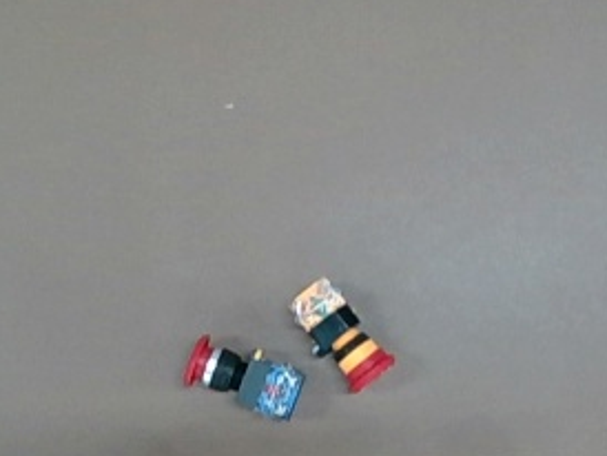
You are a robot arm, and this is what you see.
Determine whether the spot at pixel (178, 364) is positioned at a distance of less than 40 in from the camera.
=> Yes
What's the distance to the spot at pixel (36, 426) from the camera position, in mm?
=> 613 mm
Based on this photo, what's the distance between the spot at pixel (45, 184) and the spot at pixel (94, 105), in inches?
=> 2.6 in
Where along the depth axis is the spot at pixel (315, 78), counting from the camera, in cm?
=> 62.2 cm
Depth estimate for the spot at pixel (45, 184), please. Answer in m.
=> 0.631 m
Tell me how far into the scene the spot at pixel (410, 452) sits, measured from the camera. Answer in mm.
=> 587 mm
